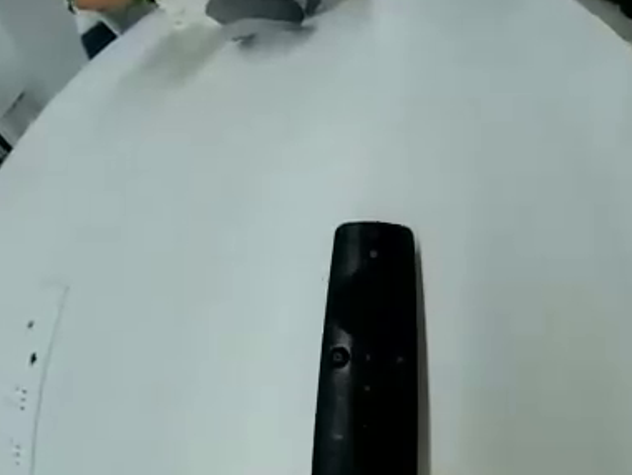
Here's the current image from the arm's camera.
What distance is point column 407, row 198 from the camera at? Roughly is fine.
~19 cm

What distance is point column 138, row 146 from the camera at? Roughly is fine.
~30 cm

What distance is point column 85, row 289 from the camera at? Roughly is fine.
~22 cm

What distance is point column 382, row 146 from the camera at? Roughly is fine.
~22 cm

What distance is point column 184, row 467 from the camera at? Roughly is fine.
~13 cm

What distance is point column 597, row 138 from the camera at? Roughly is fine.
~19 cm

